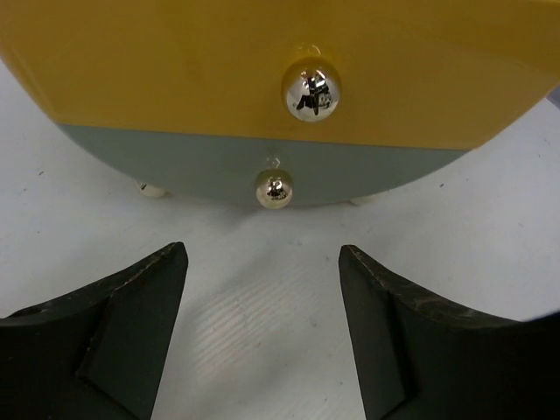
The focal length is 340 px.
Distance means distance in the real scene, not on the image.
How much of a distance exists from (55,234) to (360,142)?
0.201 metres

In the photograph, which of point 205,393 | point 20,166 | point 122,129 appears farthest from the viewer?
point 20,166

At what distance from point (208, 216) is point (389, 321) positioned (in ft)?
0.598

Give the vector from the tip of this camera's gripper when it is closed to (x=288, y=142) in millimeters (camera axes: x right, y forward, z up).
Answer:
(13, 22, 52)

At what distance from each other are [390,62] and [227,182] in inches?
4.34

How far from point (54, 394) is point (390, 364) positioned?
0.073 m

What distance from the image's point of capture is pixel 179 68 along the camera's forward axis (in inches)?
4.98

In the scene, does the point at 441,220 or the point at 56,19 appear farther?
the point at 441,220

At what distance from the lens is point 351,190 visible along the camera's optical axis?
22.2 cm

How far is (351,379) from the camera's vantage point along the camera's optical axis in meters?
0.217

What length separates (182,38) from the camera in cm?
11.6

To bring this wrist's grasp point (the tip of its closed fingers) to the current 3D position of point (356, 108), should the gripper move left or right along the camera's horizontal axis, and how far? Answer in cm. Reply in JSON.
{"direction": "right", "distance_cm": 4.2}

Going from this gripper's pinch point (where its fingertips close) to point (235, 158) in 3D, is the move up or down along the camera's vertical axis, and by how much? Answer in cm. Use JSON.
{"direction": "up", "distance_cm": 4.6}

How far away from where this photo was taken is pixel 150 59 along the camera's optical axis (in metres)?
0.122

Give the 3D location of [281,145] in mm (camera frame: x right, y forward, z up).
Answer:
(4, 174, 34)

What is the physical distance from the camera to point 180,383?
0.201 meters

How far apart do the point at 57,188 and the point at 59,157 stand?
2.5 cm

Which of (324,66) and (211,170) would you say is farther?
(211,170)

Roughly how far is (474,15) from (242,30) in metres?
0.079

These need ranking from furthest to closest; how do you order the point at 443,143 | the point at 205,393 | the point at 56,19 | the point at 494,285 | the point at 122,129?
the point at 494,285 > the point at 205,393 > the point at 443,143 > the point at 122,129 > the point at 56,19

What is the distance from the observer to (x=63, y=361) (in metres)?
0.064

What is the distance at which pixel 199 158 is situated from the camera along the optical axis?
180 millimetres

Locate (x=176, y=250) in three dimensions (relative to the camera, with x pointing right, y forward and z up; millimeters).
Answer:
(-39, 137, -15)

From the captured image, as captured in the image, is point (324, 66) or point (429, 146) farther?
point (429, 146)

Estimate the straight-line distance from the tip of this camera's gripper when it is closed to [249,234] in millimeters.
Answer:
99

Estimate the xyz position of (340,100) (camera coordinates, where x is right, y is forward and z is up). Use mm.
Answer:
(29, 147, 48)

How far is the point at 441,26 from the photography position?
0.388ft
